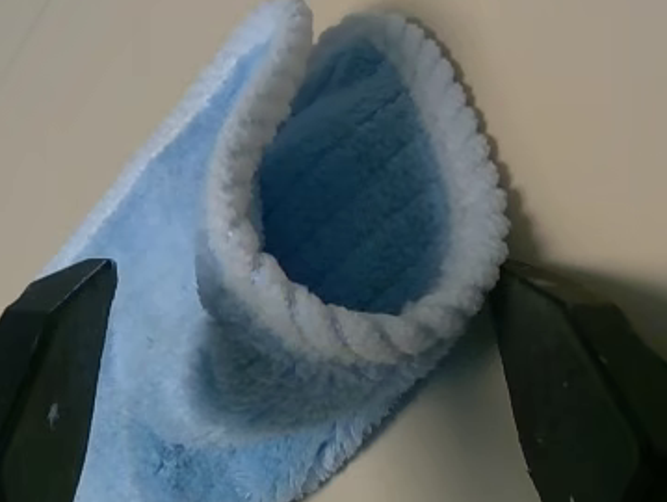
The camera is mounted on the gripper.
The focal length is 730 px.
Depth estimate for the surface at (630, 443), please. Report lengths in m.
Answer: 0.08 m
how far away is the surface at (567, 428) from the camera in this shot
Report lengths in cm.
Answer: 10 cm
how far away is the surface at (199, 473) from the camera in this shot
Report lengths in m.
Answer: 0.17 m
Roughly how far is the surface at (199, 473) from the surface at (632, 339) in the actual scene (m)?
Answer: 0.10 m
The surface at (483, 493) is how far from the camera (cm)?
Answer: 13 cm
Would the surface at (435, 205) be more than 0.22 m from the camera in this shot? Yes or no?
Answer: no
